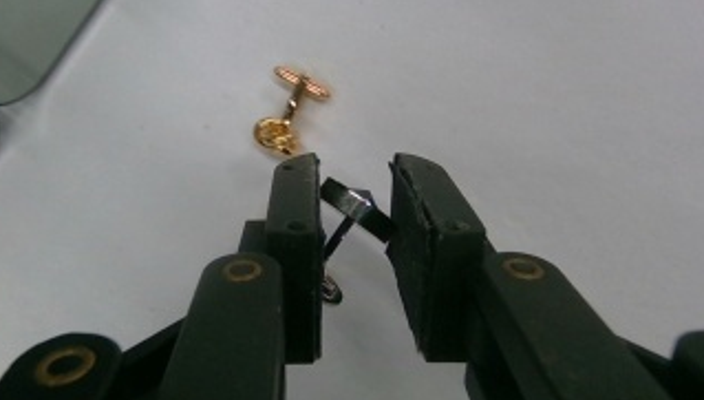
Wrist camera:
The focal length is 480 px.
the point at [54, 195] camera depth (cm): 14.3
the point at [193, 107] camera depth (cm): 14.3
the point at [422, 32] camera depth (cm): 14.2
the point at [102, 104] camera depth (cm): 14.5
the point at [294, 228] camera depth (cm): 7.7
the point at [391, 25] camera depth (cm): 14.3
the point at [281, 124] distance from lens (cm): 13.4
